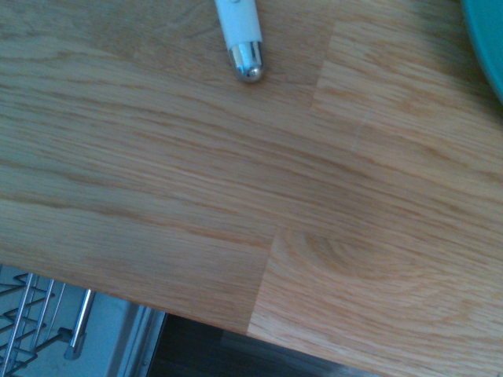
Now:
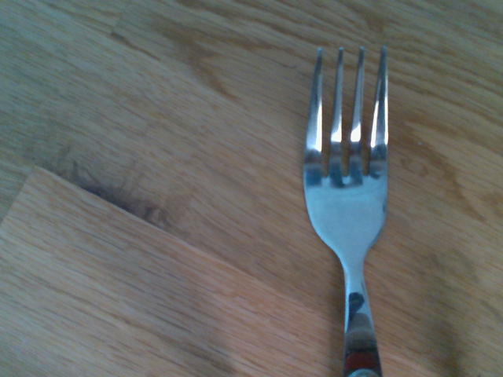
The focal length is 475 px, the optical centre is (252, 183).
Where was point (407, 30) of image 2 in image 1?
out of view
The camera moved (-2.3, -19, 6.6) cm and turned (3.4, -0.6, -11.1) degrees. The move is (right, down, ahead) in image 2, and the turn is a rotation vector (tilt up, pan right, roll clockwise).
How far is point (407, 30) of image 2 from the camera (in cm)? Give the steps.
In image 1: out of view, so can't triangulate
Depth ≈ 16.8 cm
